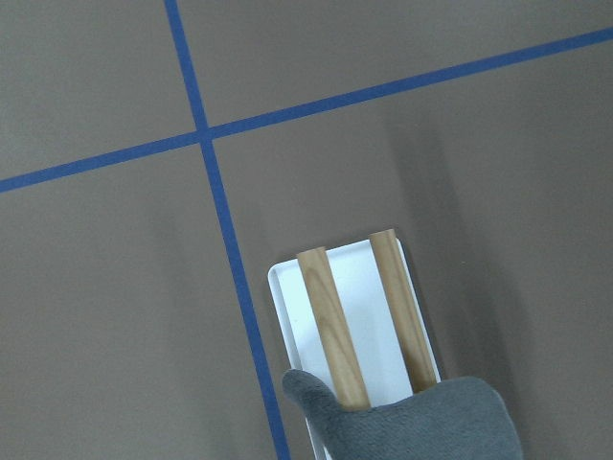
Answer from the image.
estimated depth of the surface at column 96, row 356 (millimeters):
339
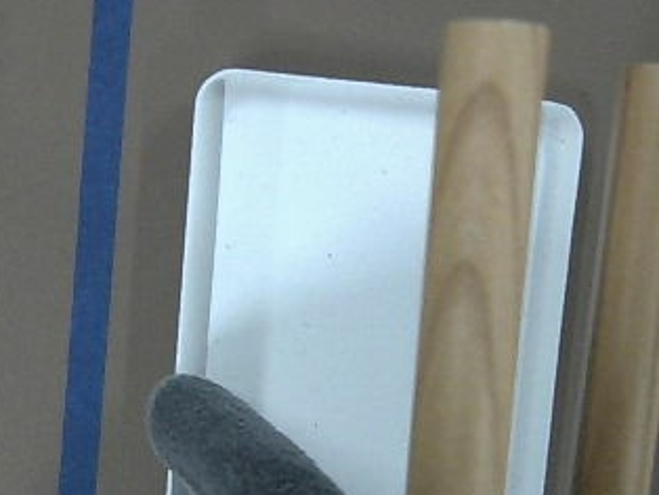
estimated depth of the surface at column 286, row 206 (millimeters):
266
